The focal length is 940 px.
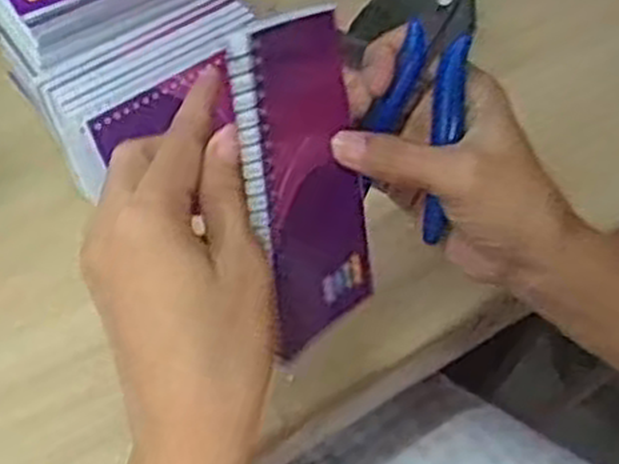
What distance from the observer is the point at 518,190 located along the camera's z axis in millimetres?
398

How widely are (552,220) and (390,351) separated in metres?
0.167

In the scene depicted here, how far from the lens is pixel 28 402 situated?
1.659ft

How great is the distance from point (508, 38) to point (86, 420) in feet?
1.336

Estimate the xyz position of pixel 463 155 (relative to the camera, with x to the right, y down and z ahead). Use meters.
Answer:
(0.065, -0.033, 0.395)

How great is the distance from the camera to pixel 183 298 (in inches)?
12.77

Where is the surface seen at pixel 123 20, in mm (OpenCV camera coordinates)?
(-111, -125, 542)

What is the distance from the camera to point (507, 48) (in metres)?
0.686

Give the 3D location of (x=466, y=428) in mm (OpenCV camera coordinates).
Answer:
(109, 135, 689)

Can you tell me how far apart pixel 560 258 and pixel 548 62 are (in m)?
0.312

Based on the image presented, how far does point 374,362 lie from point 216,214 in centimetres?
22.7

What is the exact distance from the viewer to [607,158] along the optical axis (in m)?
0.640

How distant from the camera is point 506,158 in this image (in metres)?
0.401

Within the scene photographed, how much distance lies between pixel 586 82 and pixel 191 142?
1.365 ft

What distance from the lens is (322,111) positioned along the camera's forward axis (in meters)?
0.409

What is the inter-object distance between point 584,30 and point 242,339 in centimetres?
47.9

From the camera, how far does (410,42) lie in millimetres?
407

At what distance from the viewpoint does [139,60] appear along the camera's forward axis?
54.7cm
